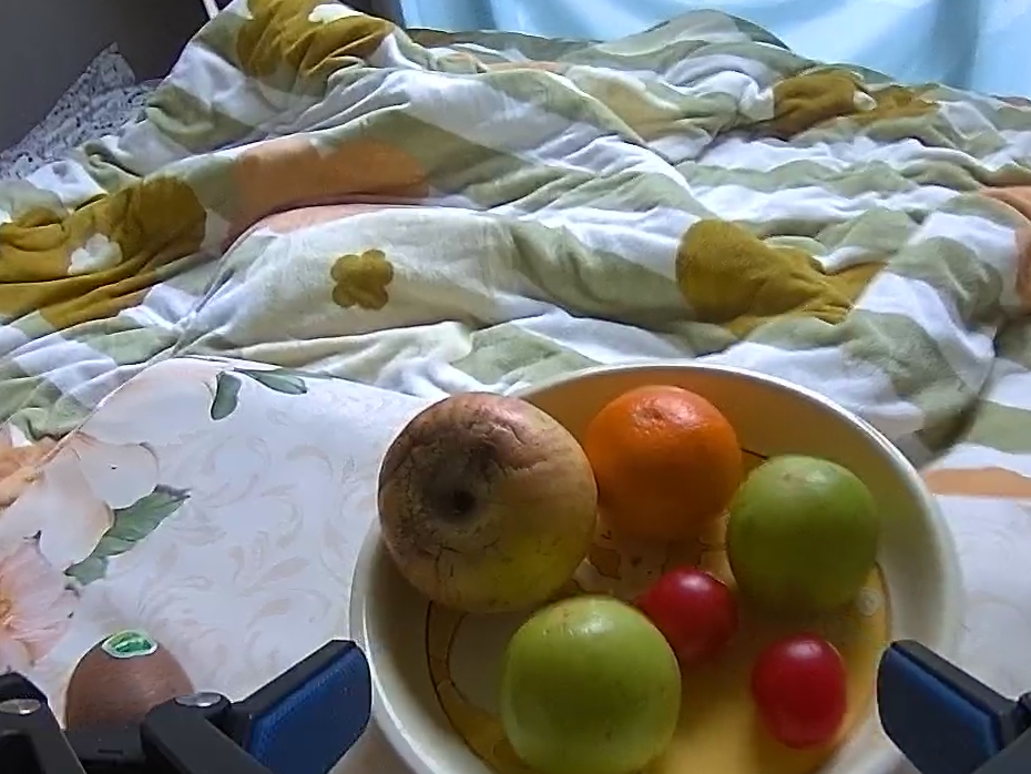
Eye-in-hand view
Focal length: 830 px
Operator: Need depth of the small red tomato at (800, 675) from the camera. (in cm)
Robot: approx. 23.1 centimeters
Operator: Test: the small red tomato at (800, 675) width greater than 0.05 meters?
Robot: no
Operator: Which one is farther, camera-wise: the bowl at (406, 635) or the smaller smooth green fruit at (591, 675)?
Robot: the bowl
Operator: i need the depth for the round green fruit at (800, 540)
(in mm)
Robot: approx. 252 millimeters
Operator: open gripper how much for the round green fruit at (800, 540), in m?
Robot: approx. 0.049 meters
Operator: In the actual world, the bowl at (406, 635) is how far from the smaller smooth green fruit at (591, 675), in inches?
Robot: approx. 3.2 inches
